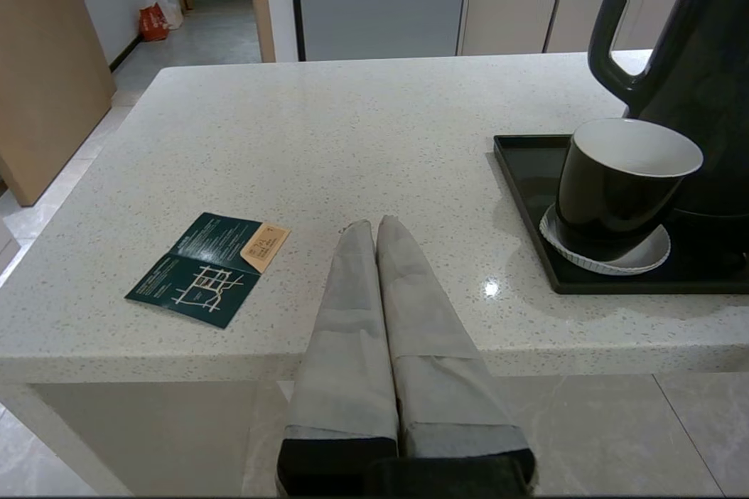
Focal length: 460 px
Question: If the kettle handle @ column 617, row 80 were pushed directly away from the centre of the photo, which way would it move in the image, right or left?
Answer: right

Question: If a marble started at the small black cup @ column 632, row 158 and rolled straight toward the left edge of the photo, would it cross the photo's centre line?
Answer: yes

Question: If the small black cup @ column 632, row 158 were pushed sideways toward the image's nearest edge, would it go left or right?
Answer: right

